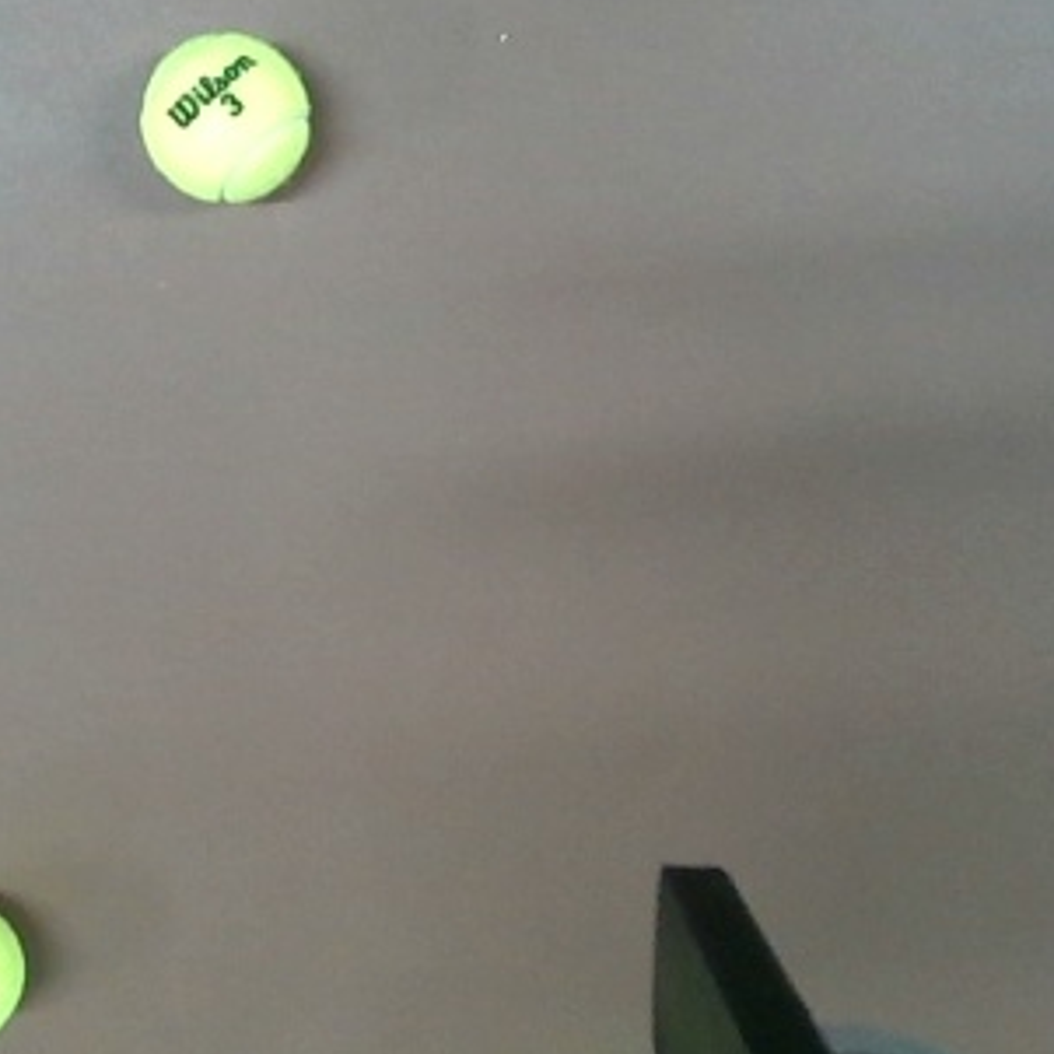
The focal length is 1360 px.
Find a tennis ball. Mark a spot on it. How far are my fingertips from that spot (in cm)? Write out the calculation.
Where the fingertips would meet: at (258, 941), depth ≈ 16.4 cm
Tennis ball: at (229, 99), depth ≈ 53.3 cm
Ahead = object depth - fingertip depth = 53.3 - 16.4 = 36.9 cm
Right of the fingertips ≈ -3.4 cm
Down from the fingertips ≈ -19.1 cm
Straight-line distance = sqrt(ahead^2 + right^2 + down^2) = sqrt(36.9^2 + (-3.4)^2 + (-19.1)^2) = 41.7 cm
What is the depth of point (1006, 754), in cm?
64.7
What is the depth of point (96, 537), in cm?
63.4
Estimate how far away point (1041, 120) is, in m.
0.589
